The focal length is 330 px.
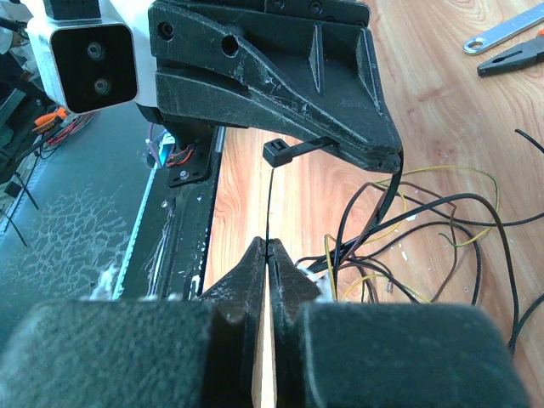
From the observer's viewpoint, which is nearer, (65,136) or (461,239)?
(461,239)

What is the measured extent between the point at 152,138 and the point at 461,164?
490 mm

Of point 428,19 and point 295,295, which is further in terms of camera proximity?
point 428,19

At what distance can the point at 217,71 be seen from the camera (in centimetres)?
14.8

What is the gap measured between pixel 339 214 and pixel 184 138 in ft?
0.924

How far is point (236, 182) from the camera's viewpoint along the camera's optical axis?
441mm

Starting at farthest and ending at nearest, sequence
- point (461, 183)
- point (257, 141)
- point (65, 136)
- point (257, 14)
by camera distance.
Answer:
point (65, 136) > point (257, 141) > point (461, 183) > point (257, 14)

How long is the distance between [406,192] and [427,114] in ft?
0.361

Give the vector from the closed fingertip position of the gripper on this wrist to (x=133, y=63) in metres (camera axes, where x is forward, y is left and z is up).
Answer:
(0.015, 0.062, 0.089)

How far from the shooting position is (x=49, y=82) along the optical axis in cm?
15.7

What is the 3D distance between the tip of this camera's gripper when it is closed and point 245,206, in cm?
26.3

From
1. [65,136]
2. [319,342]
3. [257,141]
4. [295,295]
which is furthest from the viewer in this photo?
[65,136]

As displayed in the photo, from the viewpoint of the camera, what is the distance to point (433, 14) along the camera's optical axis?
47.4cm

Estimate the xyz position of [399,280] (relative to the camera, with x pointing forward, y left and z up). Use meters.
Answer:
(0.287, -0.113, -0.068)

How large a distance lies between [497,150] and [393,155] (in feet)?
0.900

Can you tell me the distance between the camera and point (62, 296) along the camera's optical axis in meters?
0.457

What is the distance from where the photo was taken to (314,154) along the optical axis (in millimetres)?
413

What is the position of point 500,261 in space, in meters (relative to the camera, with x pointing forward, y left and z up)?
(0.263, -0.186, -0.048)

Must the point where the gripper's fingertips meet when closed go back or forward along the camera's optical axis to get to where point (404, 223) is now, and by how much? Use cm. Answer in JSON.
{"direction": "forward", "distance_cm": 16.5}

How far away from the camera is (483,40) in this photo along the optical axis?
1.301 ft

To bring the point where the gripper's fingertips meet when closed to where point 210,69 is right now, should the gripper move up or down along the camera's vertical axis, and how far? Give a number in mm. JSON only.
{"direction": "up", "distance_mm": 79}

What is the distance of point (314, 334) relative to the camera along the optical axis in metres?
0.033

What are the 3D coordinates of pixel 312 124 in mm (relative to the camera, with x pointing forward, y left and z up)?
(124, -16, 29)

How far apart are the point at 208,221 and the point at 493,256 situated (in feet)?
1.003

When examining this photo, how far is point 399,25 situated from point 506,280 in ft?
1.321

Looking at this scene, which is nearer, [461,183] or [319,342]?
[319,342]

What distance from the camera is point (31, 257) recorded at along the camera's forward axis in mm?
541
